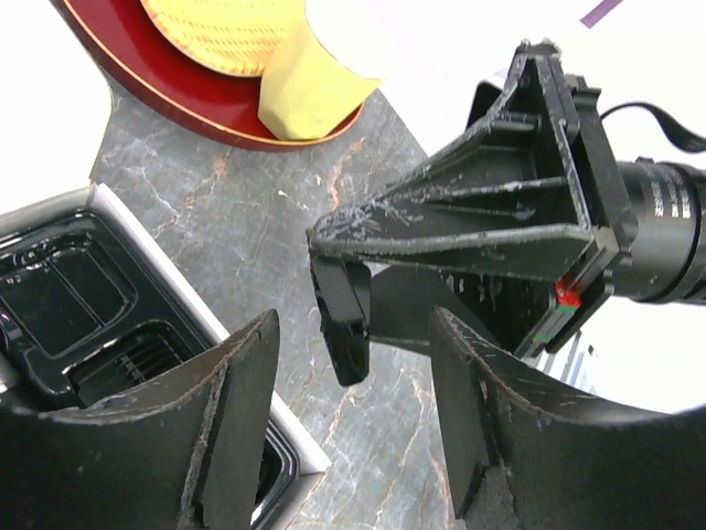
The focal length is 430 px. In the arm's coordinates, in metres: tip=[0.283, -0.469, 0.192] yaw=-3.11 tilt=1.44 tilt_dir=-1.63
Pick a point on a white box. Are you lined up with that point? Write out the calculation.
White box: at (55, 110)
Where the gripper would land, going straight down: (354, 320)
Offset right in the image ≈ -0.119 m
Offset up in the image ≈ 0.117 m
Image right, in the arm's axes = (cos(yaw), sin(yaw)) = (cos(-3.11), sin(-3.11)) = (-1.000, -0.032)
Image up, in the arm's axes = (-sin(yaw), cos(yaw)) = (0.032, -1.000)
Move = offset right * image right + offset up * image up = -0.119 * (-1.000, -0.032) + 0.117 * (0.032, -1.000) = (0.123, -0.113) m
Target = tip + move = (0.283, -0.469) + (0.123, -0.113) = (0.406, -0.582) m
Length of the move = sqrt(0.123^2 + (-0.113)^2) = 0.167 m
Lined up (within 0.02 m)? 0.167 >= 0.02, so no
